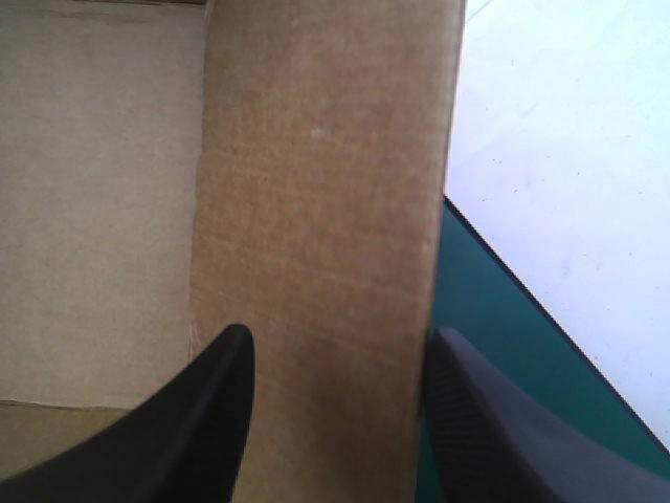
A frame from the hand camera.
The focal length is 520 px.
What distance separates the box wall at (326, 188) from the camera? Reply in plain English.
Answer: The distance between the lens and the box wall at (326, 188) is 14.3 cm.
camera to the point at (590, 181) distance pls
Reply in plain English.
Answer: The point at (590, 181) lies at roughly 30.3 cm from the camera.
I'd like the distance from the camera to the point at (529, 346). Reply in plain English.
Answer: Relative to the camera, the point at (529, 346) sits at a depth of 23.2 cm.
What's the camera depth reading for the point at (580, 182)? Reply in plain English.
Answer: Along the camera's viewing axis, the point at (580, 182) is 30.3 cm out.
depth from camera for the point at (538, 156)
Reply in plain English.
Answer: The depth of the point at (538, 156) is 30.2 cm.
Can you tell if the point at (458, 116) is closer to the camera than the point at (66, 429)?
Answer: no
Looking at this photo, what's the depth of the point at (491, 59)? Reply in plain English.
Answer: The camera sees the point at (491, 59) at a depth of 29.7 cm.
